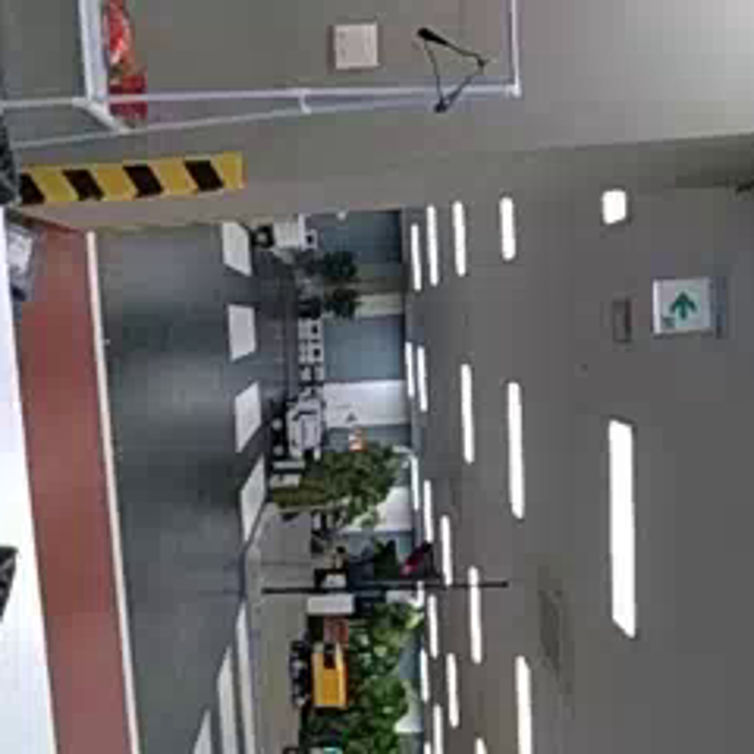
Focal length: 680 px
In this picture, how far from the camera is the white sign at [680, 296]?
2.9 m

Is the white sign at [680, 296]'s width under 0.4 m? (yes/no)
yes

